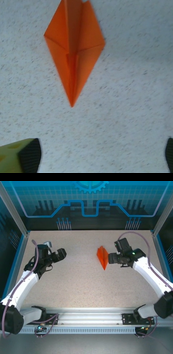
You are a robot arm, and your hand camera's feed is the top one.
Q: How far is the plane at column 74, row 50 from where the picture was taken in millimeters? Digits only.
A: 288
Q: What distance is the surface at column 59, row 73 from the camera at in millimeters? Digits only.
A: 303
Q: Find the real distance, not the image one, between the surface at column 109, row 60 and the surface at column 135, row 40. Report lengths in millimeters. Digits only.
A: 66
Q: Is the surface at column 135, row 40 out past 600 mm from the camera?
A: nope
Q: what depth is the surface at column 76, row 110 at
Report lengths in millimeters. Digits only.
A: 293
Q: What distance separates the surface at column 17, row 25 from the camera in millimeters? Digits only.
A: 332
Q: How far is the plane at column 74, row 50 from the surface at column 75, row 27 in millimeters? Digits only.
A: 41
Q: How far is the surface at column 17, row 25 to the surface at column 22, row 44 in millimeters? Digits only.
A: 44
